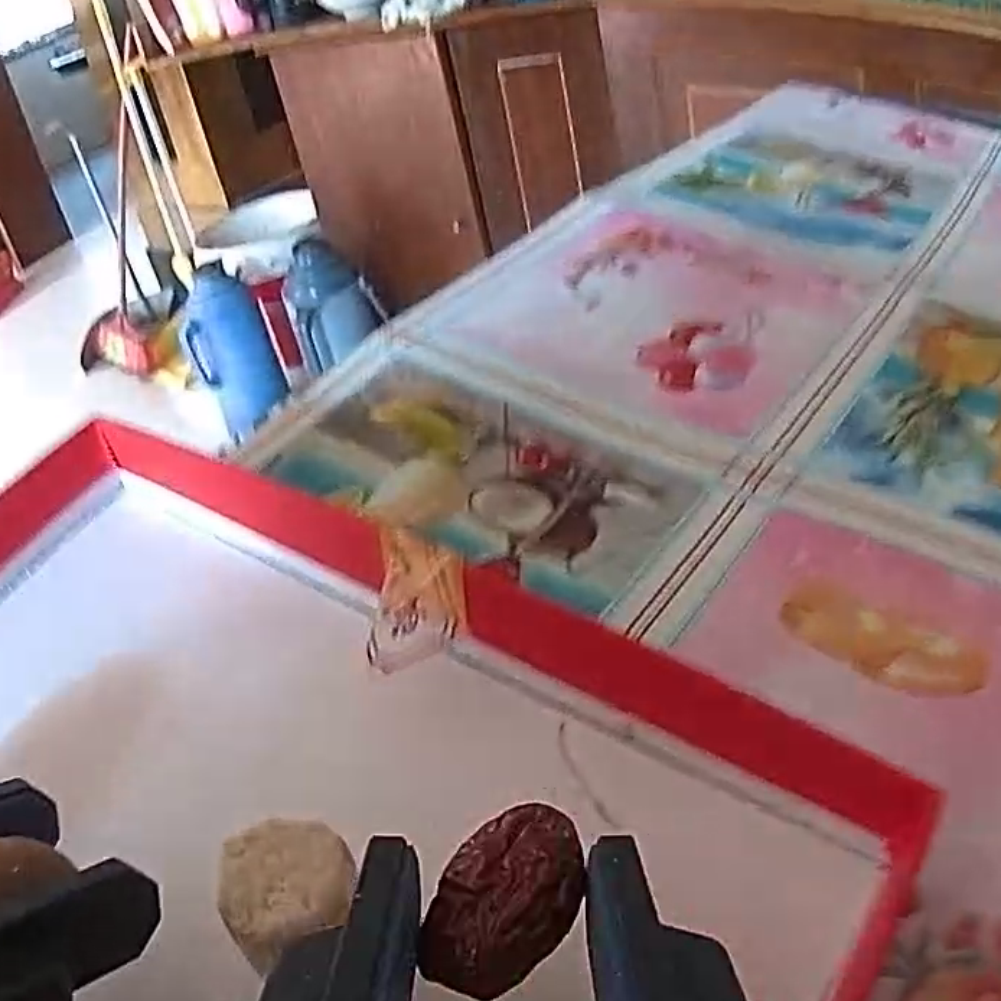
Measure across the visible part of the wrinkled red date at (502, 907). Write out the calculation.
Physical span ~ 2.9 cm
Endpoints: (459, 994), (553, 806)
Apparent span = sqrt((553 - 459)**2 + (994 - 806)**2) = 210 px
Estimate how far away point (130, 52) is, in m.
1.489
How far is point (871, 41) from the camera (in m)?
0.882
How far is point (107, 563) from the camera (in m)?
0.245
